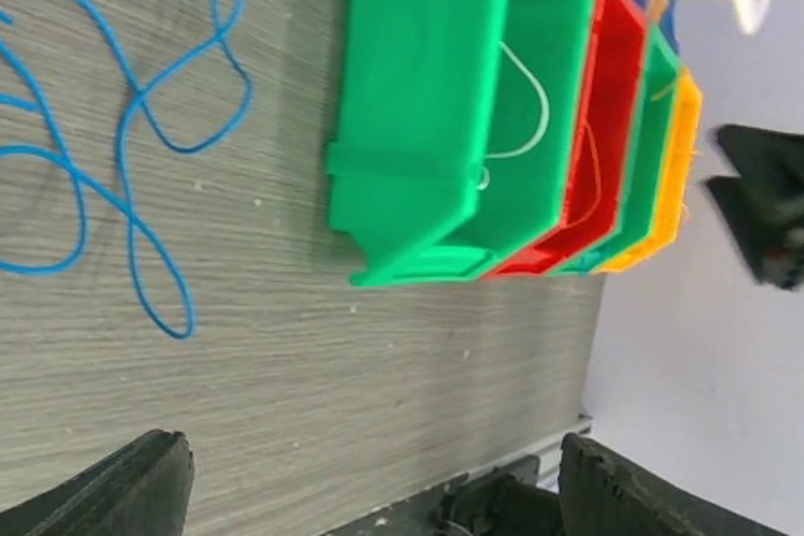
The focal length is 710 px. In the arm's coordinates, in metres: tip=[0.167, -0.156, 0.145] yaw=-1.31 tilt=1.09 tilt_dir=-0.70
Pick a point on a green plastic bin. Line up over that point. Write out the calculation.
Green plastic bin: at (436, 101)
Spot straight below the gripper: (5, 341)
Gap right in the image ≈ 0.163 m
Gap up in the image ≈ 0.070 m
Image right, in the arm's axes = (cos(yaw), sin(yaw)) = (cos(-1.31), sin(-1.31)) = (0.258, -0.966)
Image up, in the arm's axes = (-sin(yaw), cos(yaw)) = (0.966, 0.258)
Move = gap right × image right + gap up × image up = 0.163 × (0.258, -0.966) + 0.070 × (0.966, 0.258) = (0.110, -0.139) m
New position = tip + move = (0.167, -0.156) + (0.110, -0.139) = (0.277, -0.295) m
Length of the move = √(0.110² + (-0.139)²) = 0.177 m
Already lined up (within 0.02 m)? 0.177 ≥ 0.02, so no
